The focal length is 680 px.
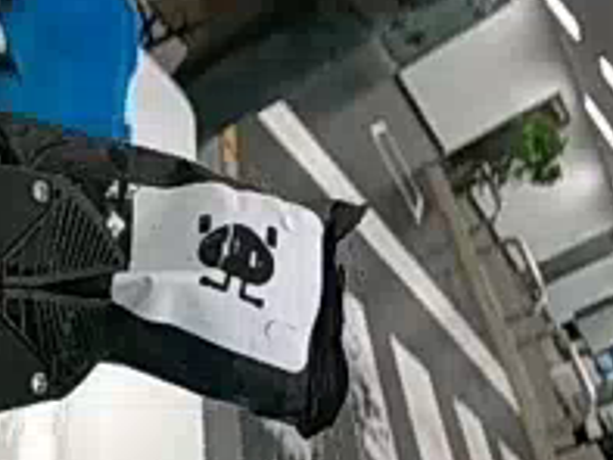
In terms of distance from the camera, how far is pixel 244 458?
2040mm

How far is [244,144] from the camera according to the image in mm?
3482

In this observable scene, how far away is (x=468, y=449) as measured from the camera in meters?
4.32

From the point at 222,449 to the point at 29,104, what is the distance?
4.994ft

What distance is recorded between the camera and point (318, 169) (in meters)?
4.54

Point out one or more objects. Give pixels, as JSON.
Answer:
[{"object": "packet", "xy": [234, 262]}]

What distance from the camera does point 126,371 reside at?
548 mm

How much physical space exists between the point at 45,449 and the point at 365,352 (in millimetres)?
3138

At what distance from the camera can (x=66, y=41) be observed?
70.9 cm

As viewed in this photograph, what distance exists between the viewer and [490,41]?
7.66 m

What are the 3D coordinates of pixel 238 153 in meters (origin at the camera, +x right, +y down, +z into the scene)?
(-0.328, -0.365, 3.331)

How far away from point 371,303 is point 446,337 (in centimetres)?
159.5

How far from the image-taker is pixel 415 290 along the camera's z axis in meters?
5.20

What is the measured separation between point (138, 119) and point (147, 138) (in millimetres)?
24

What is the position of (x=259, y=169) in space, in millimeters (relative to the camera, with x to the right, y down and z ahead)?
(-234, -304, 3491)
